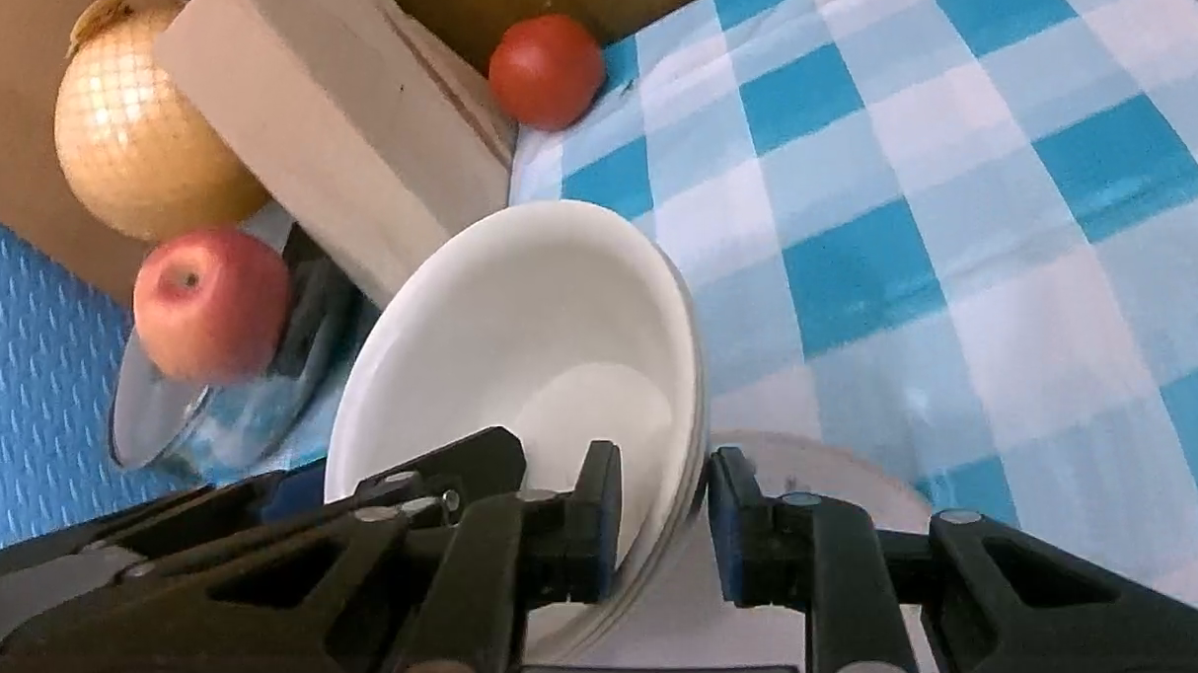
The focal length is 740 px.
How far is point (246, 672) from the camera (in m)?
0.051
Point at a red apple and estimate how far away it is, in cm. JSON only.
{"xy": [211, 294], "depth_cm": 29.4}
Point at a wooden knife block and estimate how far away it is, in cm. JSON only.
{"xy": [359, 120], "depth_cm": 32.5}
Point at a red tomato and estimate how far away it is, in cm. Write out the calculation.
Location: (546, 71)
Opposite edges: (518, 121), (575, 19)
Size in the image = √((575 − 518)² + (121 − 19)²) = 117 px
Actual size ≈ 6.8 cm
Depth = focal length × actual size / size in the image = 740 × 6.8 / 117 = 43.0 cm
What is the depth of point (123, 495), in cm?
66.2
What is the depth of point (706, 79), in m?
0.378
